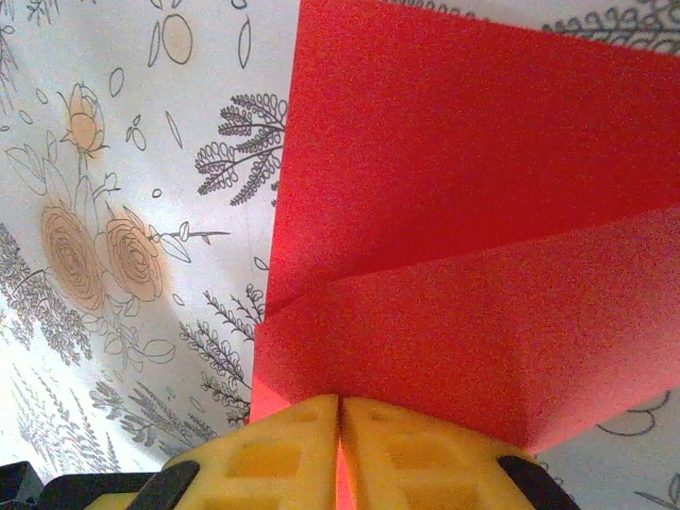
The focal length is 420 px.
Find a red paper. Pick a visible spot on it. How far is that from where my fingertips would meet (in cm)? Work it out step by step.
Where the fingertips would meet: pixel (348, 412), depth: about 9.3 cm
Red paper: pixel (475, 262), depth: about 6.3 cm
Ahead = object depth - fingertip depth = 6.3 - 9.3 = -3.0 cm
Right of the fingertips: about 1.9 cm
Down from the fingertips: about -3.4 cm
Distance = sqrt(ahead^2 + right^2 + down^2) = sqrt((-3.0)^2 + 1.9^2 + (-3.4)^2) = 4.9 cm
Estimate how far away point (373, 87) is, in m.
0.06
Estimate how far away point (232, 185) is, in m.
0.09
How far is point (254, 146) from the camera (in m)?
0.08
